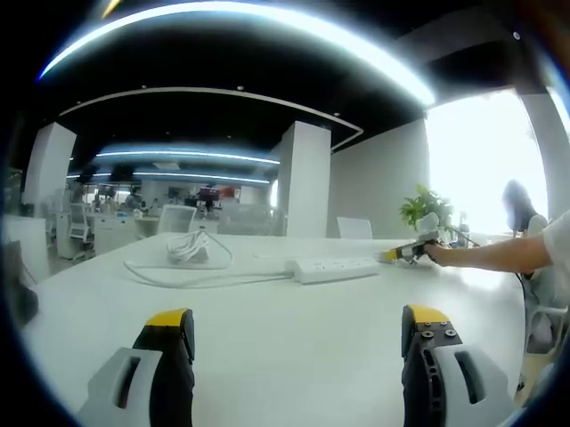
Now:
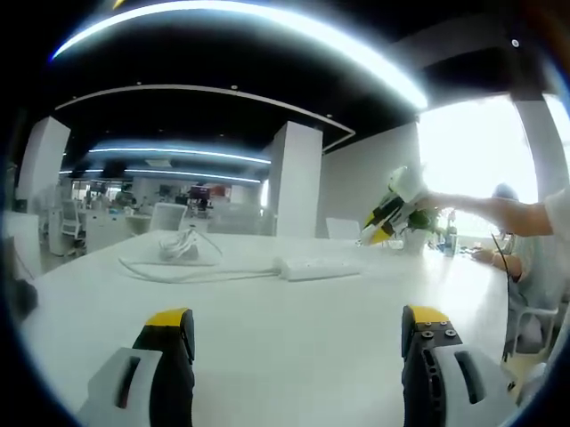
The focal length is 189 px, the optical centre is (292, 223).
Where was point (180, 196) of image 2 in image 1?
[189, 198]
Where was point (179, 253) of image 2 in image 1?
[187, 257]
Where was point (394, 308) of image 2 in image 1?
hidden
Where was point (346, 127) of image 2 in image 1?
[354, 125]
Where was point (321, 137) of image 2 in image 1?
[330, 136]
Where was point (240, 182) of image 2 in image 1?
[249, 183]
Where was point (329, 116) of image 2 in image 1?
[336, 115]
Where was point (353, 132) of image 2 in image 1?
[361, 131]
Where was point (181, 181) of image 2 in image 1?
[190, 183]
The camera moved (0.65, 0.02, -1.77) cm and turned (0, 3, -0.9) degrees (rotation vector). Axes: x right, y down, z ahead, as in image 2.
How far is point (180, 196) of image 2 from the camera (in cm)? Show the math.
Match in image 1: (189, 198)
Lens distortion: too large to triangulate
Estimated depth ~ 400.1 cm
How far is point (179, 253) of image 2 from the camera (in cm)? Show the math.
Match in image 1: (187, 257)
Lens distortion: too large to triangulate
Estimated depth ~ 35.8 cm
